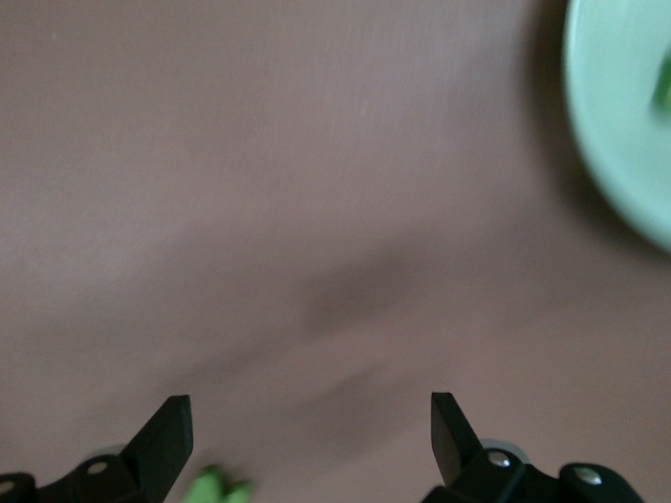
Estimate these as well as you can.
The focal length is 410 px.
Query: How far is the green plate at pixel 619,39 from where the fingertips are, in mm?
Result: 211
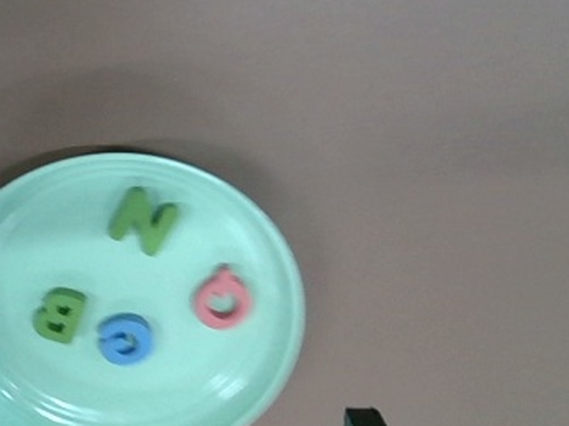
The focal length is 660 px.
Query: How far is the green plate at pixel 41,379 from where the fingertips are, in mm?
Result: 245
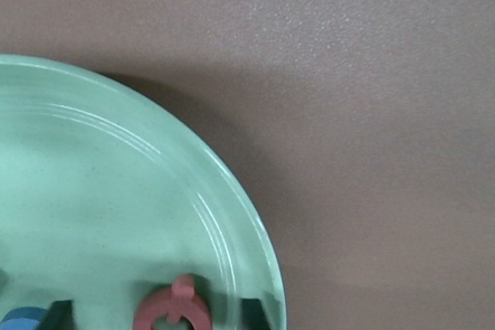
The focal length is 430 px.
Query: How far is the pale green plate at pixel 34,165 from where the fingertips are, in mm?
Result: 75
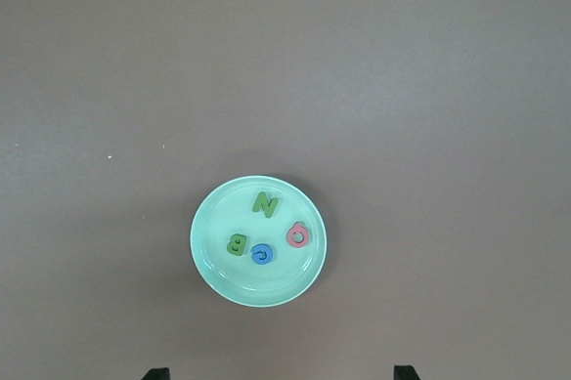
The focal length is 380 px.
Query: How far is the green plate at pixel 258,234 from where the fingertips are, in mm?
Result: 416
